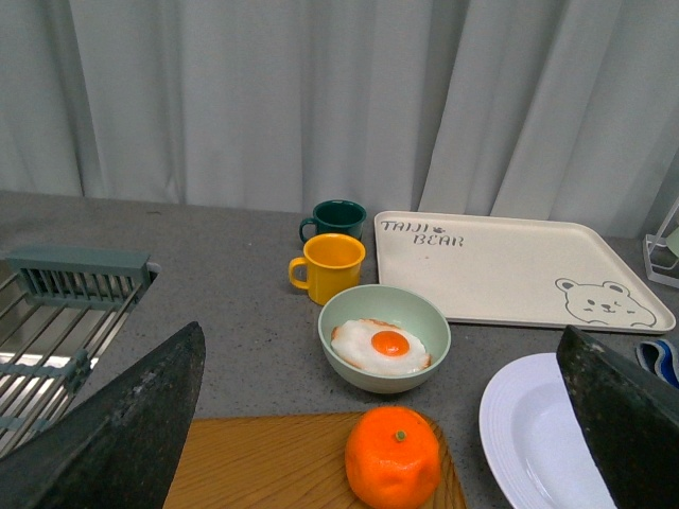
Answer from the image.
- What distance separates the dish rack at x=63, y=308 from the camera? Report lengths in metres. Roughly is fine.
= 0.61
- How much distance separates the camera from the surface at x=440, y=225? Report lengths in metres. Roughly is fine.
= 0.74
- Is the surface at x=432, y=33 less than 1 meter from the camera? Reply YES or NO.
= YES
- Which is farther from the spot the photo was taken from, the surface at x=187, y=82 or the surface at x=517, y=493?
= surface at x=187, y=82
